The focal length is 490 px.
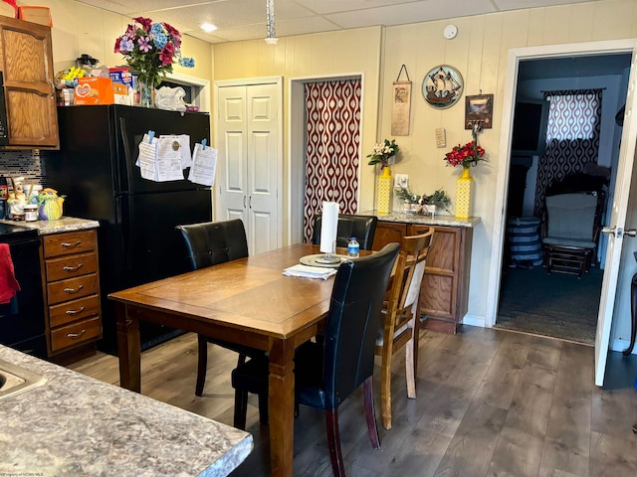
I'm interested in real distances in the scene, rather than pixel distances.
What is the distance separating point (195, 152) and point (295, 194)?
1.34 meters

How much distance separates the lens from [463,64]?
3.76 metres

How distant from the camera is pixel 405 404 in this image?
2.64 m

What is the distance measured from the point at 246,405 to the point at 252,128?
3.06m

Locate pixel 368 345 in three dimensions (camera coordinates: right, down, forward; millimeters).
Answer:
(210, 446, 2029)

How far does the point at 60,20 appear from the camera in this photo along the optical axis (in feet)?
11.0

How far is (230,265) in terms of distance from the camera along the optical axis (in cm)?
256

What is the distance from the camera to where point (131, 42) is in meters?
3.12

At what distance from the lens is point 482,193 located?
12.5 ft

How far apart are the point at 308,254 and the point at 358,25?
2196 millimetres

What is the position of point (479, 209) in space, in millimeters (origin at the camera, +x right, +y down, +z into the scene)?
(1272, -232, 3848)

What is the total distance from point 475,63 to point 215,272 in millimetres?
2635

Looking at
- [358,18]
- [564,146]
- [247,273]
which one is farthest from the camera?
[564,146]

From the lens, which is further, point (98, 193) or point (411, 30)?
point (411, 30)

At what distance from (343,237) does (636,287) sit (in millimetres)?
1905

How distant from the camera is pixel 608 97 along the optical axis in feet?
20.0

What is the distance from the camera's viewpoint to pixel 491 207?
12.5 feet

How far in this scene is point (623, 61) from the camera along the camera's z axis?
17.0 feet

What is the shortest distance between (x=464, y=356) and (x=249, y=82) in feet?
10.1

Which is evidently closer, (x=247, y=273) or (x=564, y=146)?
(x=247, y=273)

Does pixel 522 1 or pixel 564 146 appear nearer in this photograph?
pixel 522 1

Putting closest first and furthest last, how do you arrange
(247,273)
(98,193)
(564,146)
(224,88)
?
(247,273), (98,193), (224,88), (564,146)

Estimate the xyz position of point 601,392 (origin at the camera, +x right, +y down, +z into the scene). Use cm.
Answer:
(164, 89, 282)
